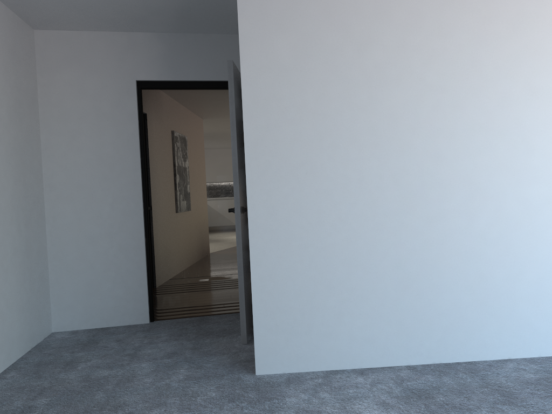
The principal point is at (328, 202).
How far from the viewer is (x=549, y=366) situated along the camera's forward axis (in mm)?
2748

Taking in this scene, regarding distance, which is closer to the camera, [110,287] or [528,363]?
[528,363]

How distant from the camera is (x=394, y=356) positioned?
286 cm

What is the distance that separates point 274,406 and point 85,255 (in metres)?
2.45

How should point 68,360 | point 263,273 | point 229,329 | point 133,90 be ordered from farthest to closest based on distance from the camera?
point 133,90 > point 229,329 > point 68,360 > point 263,273

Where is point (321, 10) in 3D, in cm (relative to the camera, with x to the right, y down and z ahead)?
(-4, -113, 279)

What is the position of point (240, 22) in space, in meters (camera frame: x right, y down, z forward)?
(-0.51, -1.05, 2.77)

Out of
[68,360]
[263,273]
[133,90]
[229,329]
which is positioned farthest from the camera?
[133,90]

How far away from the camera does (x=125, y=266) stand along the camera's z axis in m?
4.06

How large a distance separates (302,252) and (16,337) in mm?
2166

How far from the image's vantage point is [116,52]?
13.2ft

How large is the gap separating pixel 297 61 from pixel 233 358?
194cm

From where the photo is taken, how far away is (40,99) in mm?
3904

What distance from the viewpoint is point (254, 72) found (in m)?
2.78

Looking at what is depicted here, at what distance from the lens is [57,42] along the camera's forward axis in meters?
3.92

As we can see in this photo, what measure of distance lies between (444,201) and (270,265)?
1114 mm

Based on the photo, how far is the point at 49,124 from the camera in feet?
12.9

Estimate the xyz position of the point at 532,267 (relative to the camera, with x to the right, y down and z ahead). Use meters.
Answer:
(1.25, 0.40, 2.89)

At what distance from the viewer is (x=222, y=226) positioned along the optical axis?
14.3m

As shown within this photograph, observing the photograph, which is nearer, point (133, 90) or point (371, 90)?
point (371, 90)

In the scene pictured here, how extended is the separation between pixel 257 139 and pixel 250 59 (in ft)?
1.54

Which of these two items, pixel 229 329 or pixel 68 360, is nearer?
pixel 68 360

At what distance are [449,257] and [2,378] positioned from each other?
2868mm
